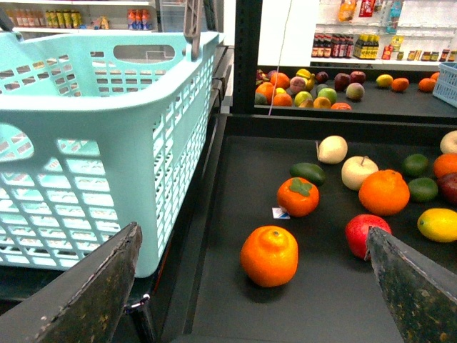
Lining the jaws up with the teal basket seen at (103, 131) requires a translation of 3 in to the left and 0 in up.
Looking through the camera, the teal basket seen at (103, 131) is about 7 in away.
